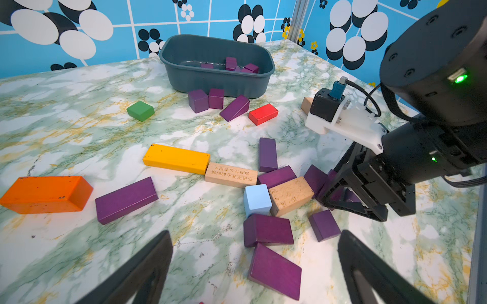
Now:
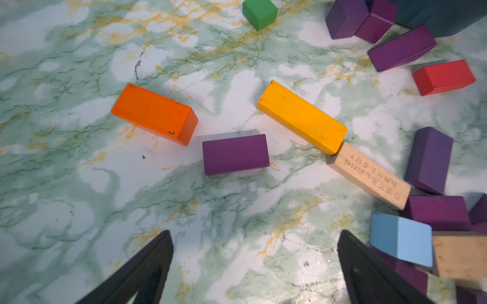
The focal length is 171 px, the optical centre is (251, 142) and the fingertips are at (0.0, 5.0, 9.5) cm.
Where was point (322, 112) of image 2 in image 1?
[194, 151]
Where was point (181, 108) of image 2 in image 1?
[72, 178]
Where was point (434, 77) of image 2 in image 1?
[255, 115]
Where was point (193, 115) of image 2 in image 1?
[86, 184]
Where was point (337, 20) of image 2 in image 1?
[192, 103]
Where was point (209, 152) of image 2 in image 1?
[102, 204]
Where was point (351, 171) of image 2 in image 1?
[217, 176]
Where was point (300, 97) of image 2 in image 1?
[174, 147]
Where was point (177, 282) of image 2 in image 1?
out of view
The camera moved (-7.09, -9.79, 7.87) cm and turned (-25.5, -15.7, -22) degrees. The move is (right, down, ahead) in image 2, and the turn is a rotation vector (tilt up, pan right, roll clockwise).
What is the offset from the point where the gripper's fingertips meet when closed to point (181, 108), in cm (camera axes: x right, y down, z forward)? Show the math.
Same point in image 1: (72, 178)
Lens distortion: small, but non-square pixels can throw off triangulation
Depth: about 14.6 cm
Right of the camera = (x - centre x) * depth / focal length = (181 - 251) * 14.6 / 171 = -6.0 cm
Down from the camera = (y - centre y) * depth / focal length = (108 - 142) * 14.6 / 171 = -2.9 cm
Offset = (right, down, depth) - fingertips = (-6.0, -2.9, 14.6) - (0.0, 5.0, 9.5) = (-6.0, -7.9, 5.1) cm
Would closing now pinch that exact spot? no
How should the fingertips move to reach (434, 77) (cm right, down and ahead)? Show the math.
Same point in image 1: (255, 115)
Lens distortion: small
Without the rotation = (255, 115) rotated by (25.5, 15.7, 22) degrees = (339, 37)
Disparity in x = 339 - 434 = -95 px
Pixels from centre = 339 - 251 = 88 px
Depth = (focal length * move right - pixels from centre * move ahead) / disparity = (171 * (-7.09) - 88 * 7.87) / (-95) = (-1212.39 - 692.56) / (-95) = -1904.95 / (-95) = 20.1 cm
Right of the camera: about 21.6 cm
Down from the camera: about -7.2 cm
Offset = (right, down, depth) - fingertips = (21.6, -7.2, 20.1) - (0.0, 5.0, 9.5) = (21.6, -12.2, 10.6) cm
Would closing now pinch that exact spot? no
